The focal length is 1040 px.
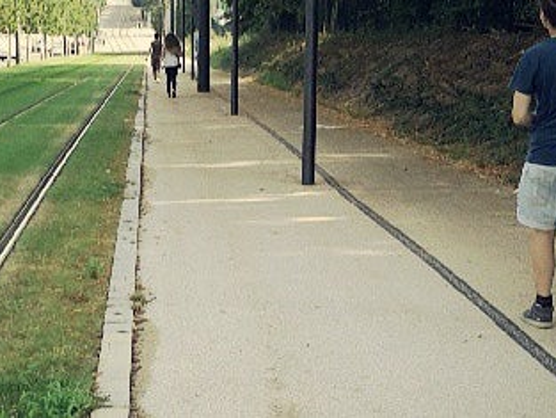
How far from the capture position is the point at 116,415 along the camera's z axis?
433cm

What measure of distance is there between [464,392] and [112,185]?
681 centimetres

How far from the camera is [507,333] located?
5773 mm

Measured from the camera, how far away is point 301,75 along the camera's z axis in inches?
1243

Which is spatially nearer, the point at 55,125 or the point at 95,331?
the point at 95,331

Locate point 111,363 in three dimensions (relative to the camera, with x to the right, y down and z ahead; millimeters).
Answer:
(-811, 753, 4999)

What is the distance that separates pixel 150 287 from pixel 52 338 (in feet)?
4.47

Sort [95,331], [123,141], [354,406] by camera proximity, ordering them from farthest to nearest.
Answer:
1. [123,141]
2. [95,331]
3. [354,406]

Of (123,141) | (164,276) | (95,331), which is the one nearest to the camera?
(95,331)

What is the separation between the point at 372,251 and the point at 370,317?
6.37ft

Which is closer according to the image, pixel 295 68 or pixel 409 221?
pixel 409 221

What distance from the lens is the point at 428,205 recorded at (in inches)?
402

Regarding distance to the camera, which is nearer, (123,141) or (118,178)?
(118,178)

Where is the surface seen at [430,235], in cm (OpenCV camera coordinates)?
(124, 22, 859)

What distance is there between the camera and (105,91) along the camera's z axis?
30.0 metres

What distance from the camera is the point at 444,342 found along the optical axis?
5.58 metres

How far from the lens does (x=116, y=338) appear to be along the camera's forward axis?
213 inches

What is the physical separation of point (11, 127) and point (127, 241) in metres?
10.3

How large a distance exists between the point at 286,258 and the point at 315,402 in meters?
3.07

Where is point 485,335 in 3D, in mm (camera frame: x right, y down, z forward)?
(1121, 683, 5735)

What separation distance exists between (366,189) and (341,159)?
2.84 metres

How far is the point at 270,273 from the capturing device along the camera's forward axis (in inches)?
282

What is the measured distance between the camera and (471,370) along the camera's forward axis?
5107 millimetres
